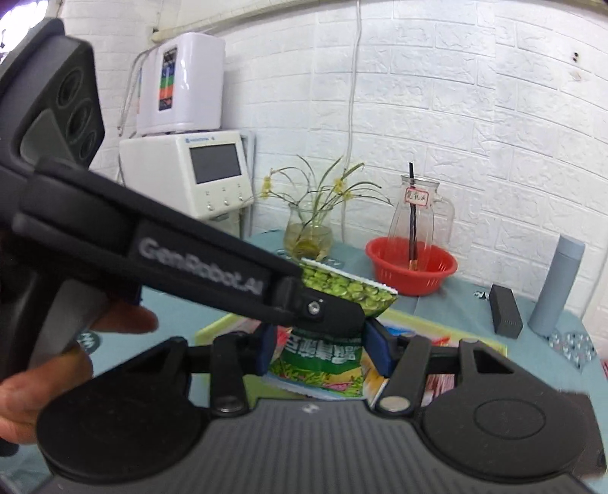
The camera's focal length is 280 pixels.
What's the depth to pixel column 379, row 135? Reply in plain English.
The depth of pixel column 379, row 135 is 23.6 inches.
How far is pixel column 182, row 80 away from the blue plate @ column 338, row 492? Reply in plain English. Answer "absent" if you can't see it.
absent
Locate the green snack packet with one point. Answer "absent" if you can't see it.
column 334, row 285
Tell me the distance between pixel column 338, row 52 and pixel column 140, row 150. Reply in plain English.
The Euclidean distance from pixel column 338, row 52 to pixel column 140, row 150 measures 24.5 inches.
